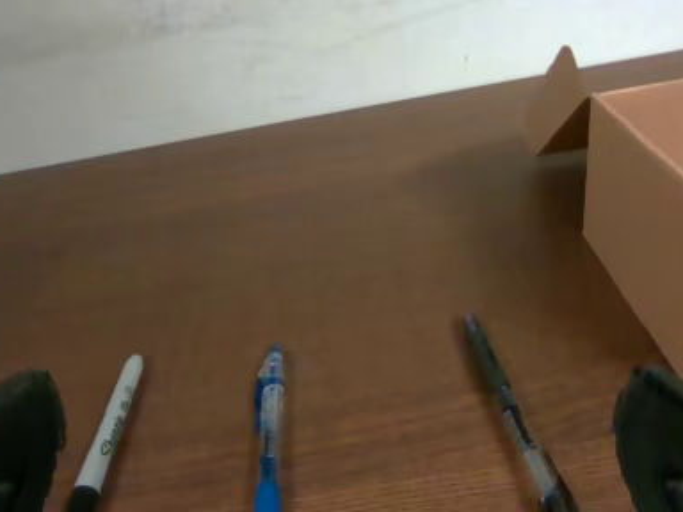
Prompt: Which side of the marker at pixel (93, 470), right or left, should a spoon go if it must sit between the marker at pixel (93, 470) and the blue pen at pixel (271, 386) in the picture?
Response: right

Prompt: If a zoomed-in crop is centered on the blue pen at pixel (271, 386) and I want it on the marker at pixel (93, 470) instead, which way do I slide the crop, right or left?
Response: left

